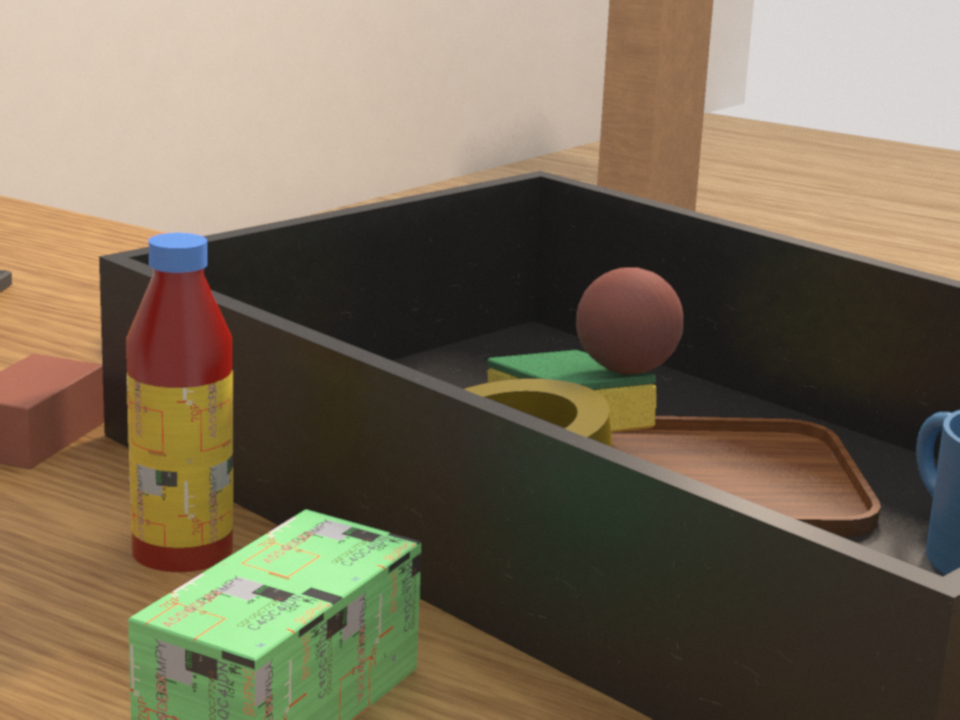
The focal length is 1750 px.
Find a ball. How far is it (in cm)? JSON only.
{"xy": [629, 321], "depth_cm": 106.3}
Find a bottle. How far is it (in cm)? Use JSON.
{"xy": [180, 414], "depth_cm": 91.5}
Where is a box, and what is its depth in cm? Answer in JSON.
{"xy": [282, 628], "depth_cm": 74.7}
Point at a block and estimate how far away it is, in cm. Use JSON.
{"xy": [47, 407], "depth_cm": 107.4}
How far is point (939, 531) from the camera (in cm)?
97.8
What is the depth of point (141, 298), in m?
1.059
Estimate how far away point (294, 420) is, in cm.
97.4
